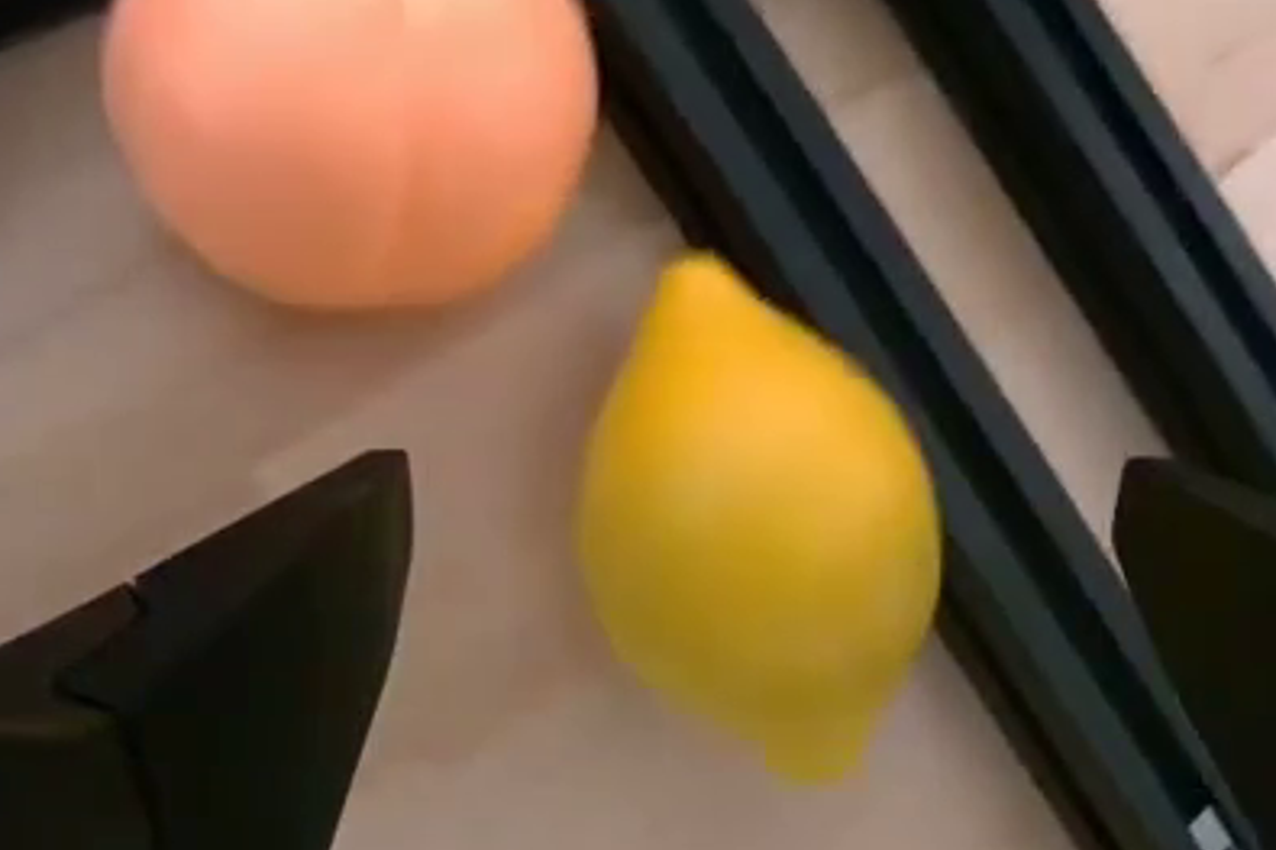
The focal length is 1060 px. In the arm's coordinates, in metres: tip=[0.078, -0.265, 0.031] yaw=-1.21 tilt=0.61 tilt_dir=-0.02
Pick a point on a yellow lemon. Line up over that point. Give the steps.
Yellow lemon: pixel (760, 525)
Where the gripper would land: (725, 504)
Gap right in the image ≈ 0.004 m
Gap up in the image ≈ -0.003 m
Image right, in the arm's axes = (cos(yaw), sin(yaw)) = (cos(-1.21), sin(-1.21)) = (0.353, -0.936)
Image up, in the arm's axes = (-sin(yaw), cos(yaw)) = (0.936, 0.353)
Move = gap right * image right + gap up * image up = 0.004 * (0.353, -0.936) + (-0.003) * (0.936, 0.353) = (-0.001, -0.005) m
New position = tip + move = (0.078, -0.265) + (-0.001, -0.005) = (0.077, -0.270) m
Distance to move = sqrt((-0.001)^2 + (-0.005)^2) = 0.005 m
Lined up to begin with (within 0.02 m)? 0.005 < 0.02, so yes
